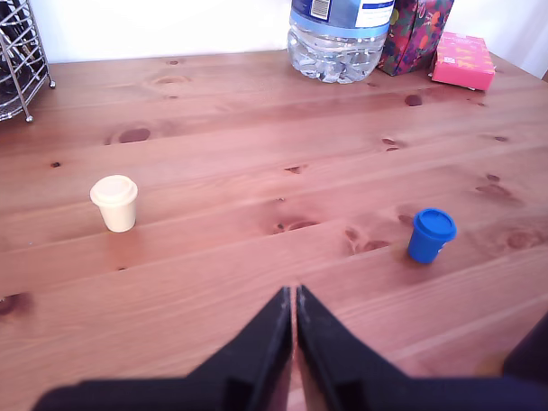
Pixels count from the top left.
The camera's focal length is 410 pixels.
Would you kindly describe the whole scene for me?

A reddish-brown wooden table with dark knots holds two small cup-shaped objects, one cream on the left and one blue on the right. At the back are a clear plastic bottle with a blue label, a colourful patterned box, a pink box and part of a metal wire holder. Dark gripper parts are visible along the bottom edge.

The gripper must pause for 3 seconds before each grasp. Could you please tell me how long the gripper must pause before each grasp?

The gripper must pause for 3 seconds before each grasp.

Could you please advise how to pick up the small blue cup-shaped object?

Grip its sides gently.

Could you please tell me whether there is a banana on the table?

No, there is no banana on the table.

Compute the depth of the reddish-brown wooden table @ x=256, y=169 in camera coordinates.

0.456 metres

